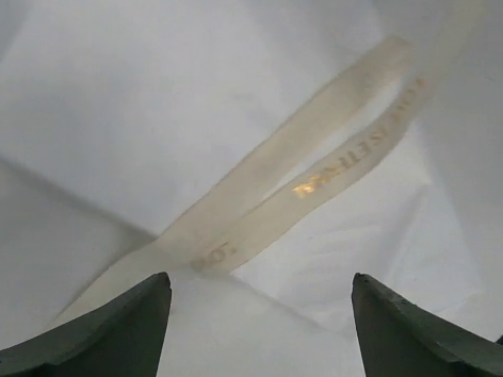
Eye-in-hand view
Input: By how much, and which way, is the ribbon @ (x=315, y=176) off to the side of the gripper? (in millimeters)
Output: right: 43 mm
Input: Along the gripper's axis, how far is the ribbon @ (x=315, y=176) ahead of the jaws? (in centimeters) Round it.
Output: 14 cm
